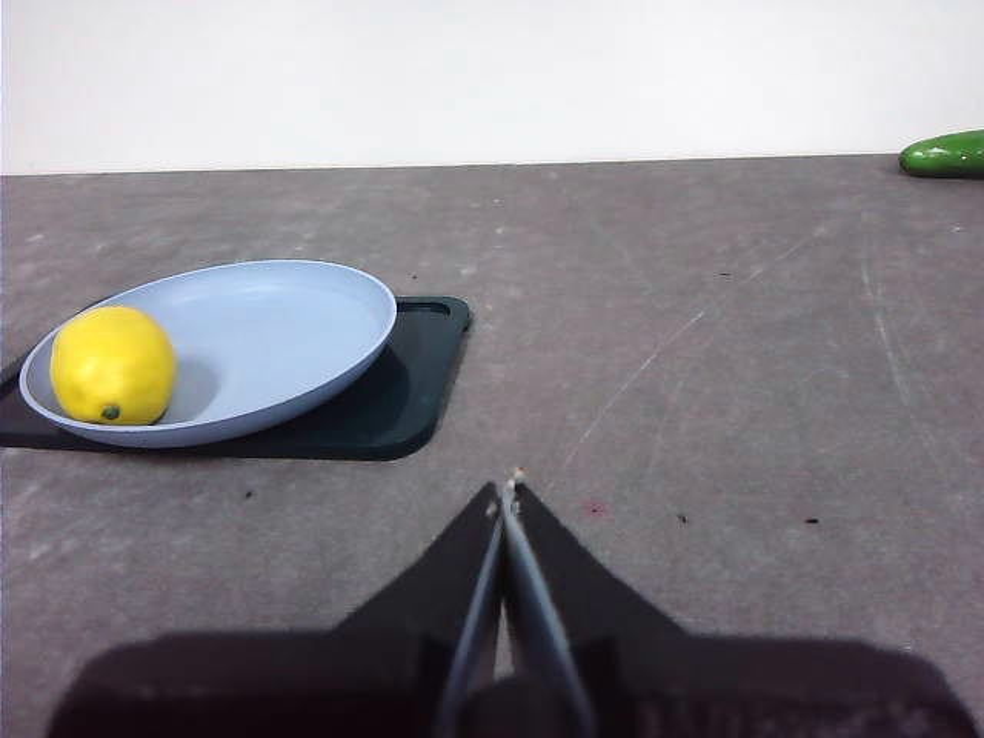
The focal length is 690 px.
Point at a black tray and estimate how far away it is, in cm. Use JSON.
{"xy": [403, 392], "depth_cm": 37.9}
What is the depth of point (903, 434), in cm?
33.7
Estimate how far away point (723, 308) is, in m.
0.46
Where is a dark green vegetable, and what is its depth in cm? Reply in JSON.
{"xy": [941, 151], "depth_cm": 63.3}
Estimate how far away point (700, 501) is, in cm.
30.5
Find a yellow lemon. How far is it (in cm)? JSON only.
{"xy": [113, 368], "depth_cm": 32.4}
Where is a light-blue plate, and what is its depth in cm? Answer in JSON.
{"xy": [294, 329], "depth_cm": 43.7}
